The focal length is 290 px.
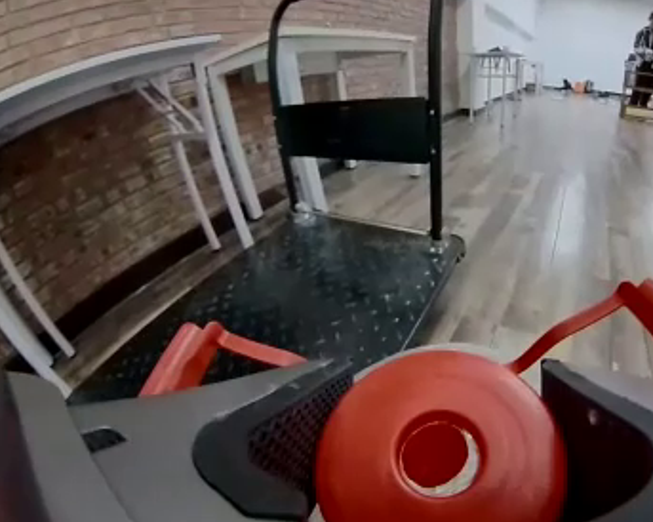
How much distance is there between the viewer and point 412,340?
498mm

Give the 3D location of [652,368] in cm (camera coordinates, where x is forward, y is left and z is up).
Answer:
(35.4, -67.7, -28.2)

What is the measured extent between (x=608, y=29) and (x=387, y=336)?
6.033 meters

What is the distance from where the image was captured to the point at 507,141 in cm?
183.9

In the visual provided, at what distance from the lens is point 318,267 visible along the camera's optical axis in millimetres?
738

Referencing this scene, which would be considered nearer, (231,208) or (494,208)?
(231,208)

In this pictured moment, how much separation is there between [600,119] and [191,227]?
4.120 meters

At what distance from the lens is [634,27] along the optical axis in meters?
1.881

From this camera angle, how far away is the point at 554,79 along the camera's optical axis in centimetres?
336.1

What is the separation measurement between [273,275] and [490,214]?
876 mm

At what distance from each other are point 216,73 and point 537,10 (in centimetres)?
565.2

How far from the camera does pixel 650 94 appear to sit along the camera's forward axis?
171.7 cm

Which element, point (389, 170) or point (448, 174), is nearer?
point (448, 174)

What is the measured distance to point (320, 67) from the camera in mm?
1279

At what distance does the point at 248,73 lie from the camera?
50.27 inches

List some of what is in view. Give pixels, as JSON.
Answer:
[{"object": "cap", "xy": [440, 473]}]

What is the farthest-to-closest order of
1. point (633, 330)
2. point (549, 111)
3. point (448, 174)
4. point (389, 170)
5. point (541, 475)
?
1. point (549, 111)
2. point (389, 170)
3. point (448, 174)
4. point (633, 330)
5. point (541, 475)

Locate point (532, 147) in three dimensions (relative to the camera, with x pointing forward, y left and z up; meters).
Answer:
(1.624, -1.455, 0.838)
